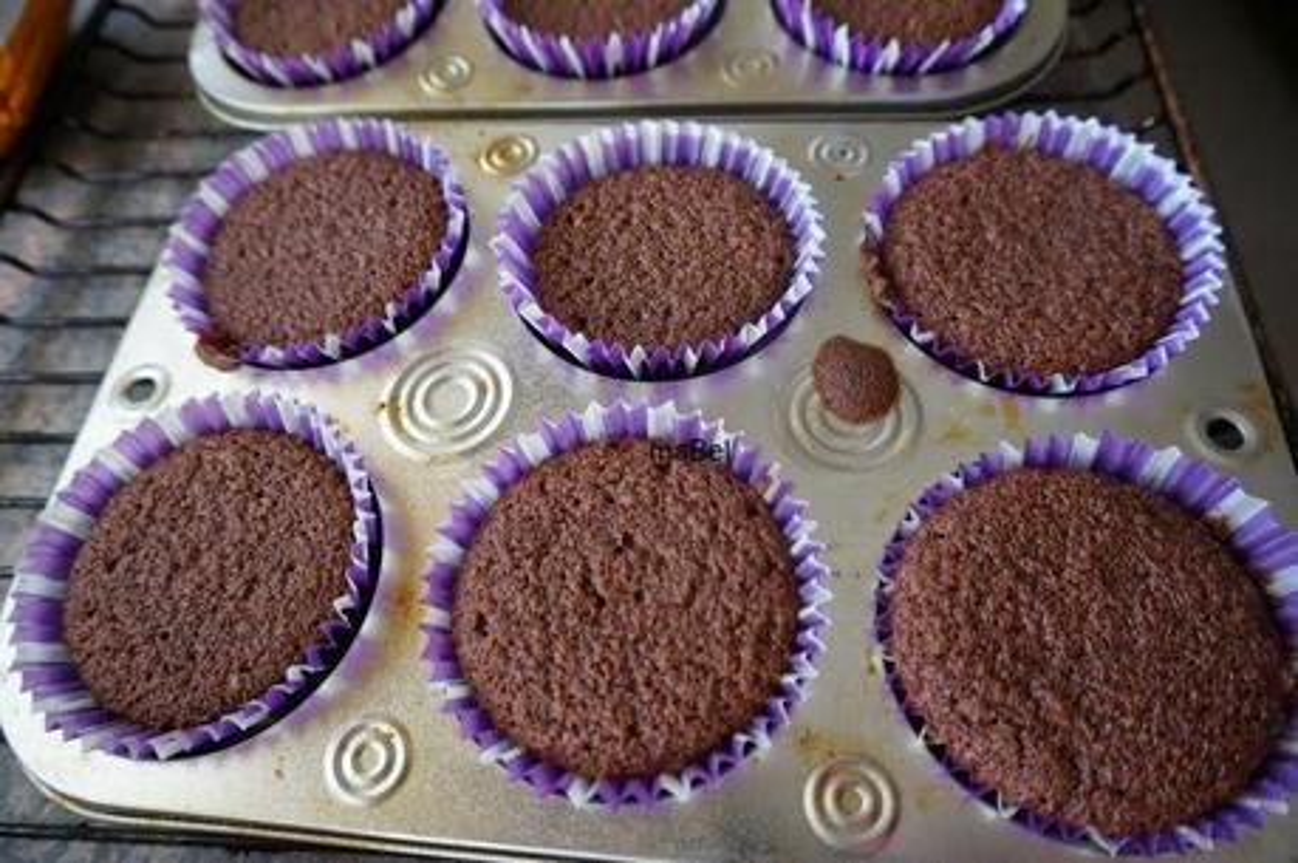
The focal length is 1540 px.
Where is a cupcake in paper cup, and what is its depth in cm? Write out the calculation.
Pixel: (626, 606)
Endpoints: (482, 759), (764, 462)
Size in pixels = √((764 - 482)² + (759 - 462)²) = 410 px
True size ≈ 6.9 cm
Depth = focal length · true size / size in pixels = 1540 · 6.9 / 410 = 25.9 cm
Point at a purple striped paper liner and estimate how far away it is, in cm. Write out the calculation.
Pixel: (566, 442)
Endpoints: (527, 782), (714, 423)
Size in pixels = √((714 - 527)² + (782 - 423)²) = 405 px
True size ≈ 6.9 cm
Depth = focal length · true size / size in pixels = 1540 · 6.9 / 405 = 26.2 cm
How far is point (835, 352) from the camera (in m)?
0.28
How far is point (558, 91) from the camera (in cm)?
32.2
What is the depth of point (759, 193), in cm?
29.8
